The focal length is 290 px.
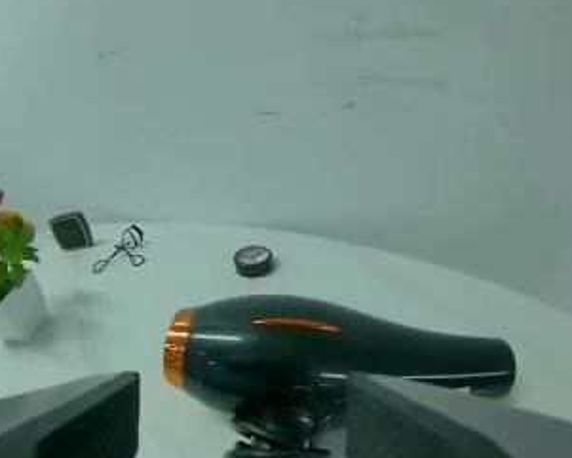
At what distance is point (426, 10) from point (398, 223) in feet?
0.919

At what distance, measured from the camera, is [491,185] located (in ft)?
1.182

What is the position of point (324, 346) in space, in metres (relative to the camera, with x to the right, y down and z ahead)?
(0.022, 0.063, 0.151)

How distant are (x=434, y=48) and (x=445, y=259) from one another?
0.956ft

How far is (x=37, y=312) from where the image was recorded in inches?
9.81

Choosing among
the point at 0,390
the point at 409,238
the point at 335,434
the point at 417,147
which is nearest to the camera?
the point at 335,434

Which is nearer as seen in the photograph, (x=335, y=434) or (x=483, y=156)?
(x=335, y=434)

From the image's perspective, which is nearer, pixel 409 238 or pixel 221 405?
pixel 221 405

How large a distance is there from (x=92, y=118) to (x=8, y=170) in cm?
44.4

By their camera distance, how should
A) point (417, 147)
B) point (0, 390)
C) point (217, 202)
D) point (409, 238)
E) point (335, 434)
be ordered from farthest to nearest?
point (217, 202) → point (409, 238) → point (417, 147) → point (0, 390) → point (335, 434)

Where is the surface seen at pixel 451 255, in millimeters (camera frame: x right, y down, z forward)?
(252, 39, 418)

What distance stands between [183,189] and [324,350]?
1.346 feet

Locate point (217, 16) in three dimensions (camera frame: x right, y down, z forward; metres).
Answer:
(-0.084, -0.293, 0.333)

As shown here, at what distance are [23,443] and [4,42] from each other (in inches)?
32.63

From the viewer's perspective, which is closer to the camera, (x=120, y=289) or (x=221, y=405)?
(x=221, y=405)

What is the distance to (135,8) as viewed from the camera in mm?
340

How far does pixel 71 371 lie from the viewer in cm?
20.4

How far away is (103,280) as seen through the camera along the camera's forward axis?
13.36 inches

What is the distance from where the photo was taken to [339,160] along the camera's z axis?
39.9 cm

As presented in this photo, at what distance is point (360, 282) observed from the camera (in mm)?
322

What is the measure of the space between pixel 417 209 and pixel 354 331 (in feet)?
0.974

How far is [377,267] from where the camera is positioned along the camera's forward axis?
34.6cm

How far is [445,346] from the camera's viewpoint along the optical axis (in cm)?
15.6
